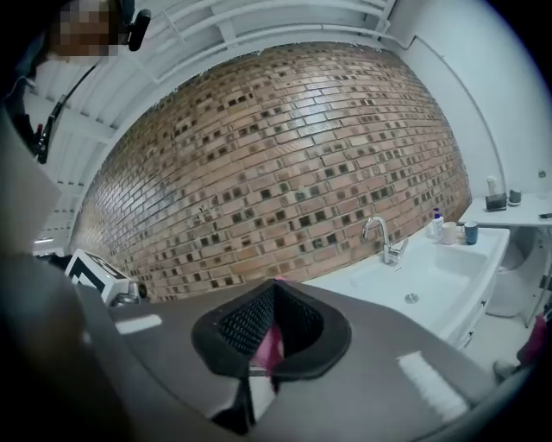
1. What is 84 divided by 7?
12
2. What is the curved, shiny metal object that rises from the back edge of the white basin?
A faucet
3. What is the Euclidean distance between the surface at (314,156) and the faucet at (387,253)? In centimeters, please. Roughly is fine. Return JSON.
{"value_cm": 58}
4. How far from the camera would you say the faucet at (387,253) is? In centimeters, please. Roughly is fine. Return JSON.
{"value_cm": 50}
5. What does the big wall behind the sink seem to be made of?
It seems to be made of bricks, or tiles that look like bricks.
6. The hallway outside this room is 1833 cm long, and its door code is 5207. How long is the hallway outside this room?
The hallway is 1833 cm long.
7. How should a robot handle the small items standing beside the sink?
It should grip them gently and lift them straight up so that it doesn't knock over the ones next to them.
